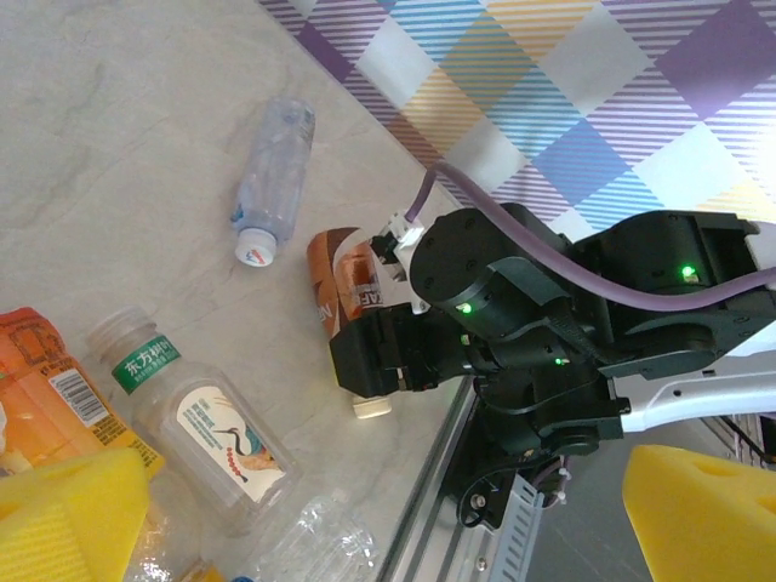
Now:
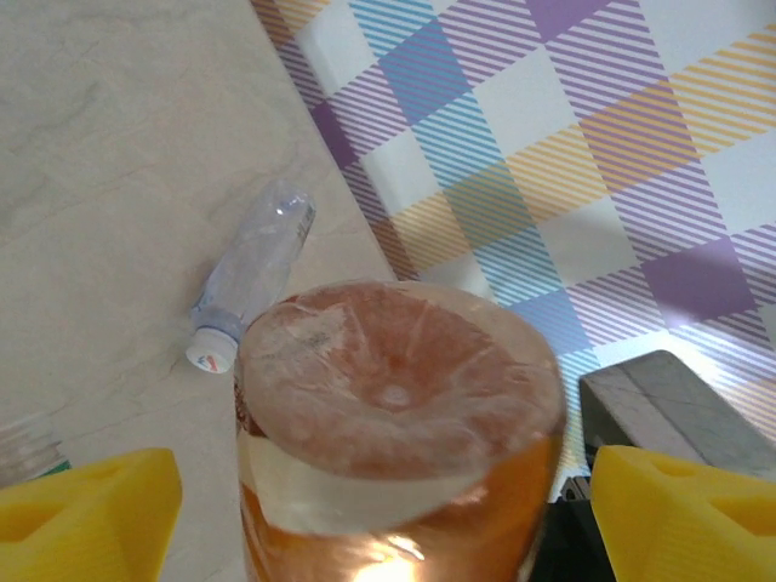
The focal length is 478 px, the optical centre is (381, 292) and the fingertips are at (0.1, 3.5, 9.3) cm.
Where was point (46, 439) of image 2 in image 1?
[144, 320]
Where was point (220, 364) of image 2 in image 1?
[265, 256]
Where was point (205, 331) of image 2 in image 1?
[246, 231]
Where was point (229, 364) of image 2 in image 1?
[272, 255]
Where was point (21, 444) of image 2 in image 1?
[125, 325]
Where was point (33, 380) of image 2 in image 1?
[128, 295]
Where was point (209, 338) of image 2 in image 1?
[250, 236]
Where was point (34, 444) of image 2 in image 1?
[135, 324]
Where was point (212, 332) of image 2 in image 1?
[252, 231]
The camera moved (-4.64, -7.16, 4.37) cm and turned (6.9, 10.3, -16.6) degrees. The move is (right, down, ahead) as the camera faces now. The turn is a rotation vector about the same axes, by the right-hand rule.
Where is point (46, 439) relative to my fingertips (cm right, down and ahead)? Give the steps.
In image 1: (144, 320)
Lens distortion: small
Without the rotation = (144, 320) rotated by (-6.9, -10.3, 16.6) degrees = (18, 293)
Shift in y = 293 − 439 = -146 px
Pixels from centre = 293 − 292 = 1 px
Depth = (focal length × move down − pixels from centre × move ahead) ÷ shift = (478 × (-7.16) − 1 × 4.37) ÷ (-146) = (-3422.48 − 4.37) ÷ (-146) = -3426.85 ÷ (-146) = 23.5 cm
Right of the camera ≈ -16.7 cm
Down from the camera ≈ 7.3 cm
Offset = (right, down, depth) − fingertips = (-16.7, 7.3, 23.5) − (0.1, 3.5, 9.3) = (-16.8, 3.8, 14.2) cm
Between the fingers? no
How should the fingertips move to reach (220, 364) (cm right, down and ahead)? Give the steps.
In image 1: (265, 256)
Lens distortion: small
Without the rotation = (265, 256) rotated by (-6.9, -10.3, 16.6) degrees = (179, 266)
Shift in y = 266 − 364 = -98 px
Pixels from centre = 266 − 292 = -26 px
Depth = (focal length × move down − pixels from centre × move ahead) ÷ shift = (478 × (-7.16) − (-26) × 4.37) ÷ (-98) = (-3422.48 − (-113.62)) ÷ (-98) = -3308.86 ÷ (-98) = 33.8 cm
Right of the camera = (x − centre x) × depth ÷ focal length = (220 − 381) × 33.8 ÷ 478 = -11.4 cm
Down from the camera = (y − centre y) × depth ÷ focal length = (364 − 292) × 33.8 ÷ 478 = 5.1 cm
Offset = (right, down, depth) − fingertips = (-11.4, 5.1, 33.8) − (0.1, 3.5, 9.3) = (-11.5, 1.6, 24.5) cm
Between the fingers? no
